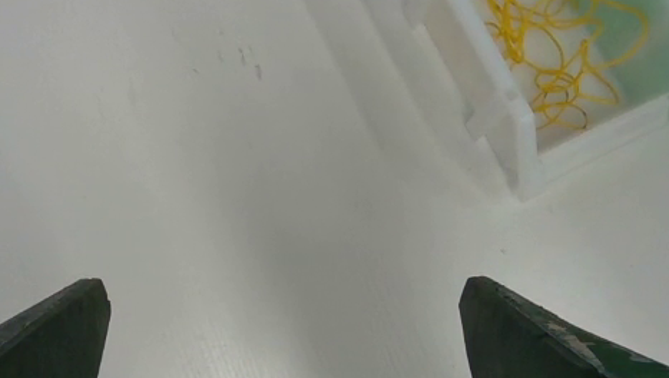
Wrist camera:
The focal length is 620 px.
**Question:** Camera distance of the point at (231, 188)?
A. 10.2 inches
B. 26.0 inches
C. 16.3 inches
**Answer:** C

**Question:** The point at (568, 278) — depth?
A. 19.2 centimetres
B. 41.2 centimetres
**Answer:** B

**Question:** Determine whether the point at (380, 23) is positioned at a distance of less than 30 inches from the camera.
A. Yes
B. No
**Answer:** A

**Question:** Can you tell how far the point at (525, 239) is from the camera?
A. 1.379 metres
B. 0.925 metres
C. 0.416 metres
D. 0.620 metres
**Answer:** C

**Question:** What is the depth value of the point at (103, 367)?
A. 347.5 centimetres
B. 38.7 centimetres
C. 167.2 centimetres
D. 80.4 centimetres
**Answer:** B

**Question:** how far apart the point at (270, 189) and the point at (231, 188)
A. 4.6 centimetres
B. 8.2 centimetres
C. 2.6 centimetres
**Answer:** C

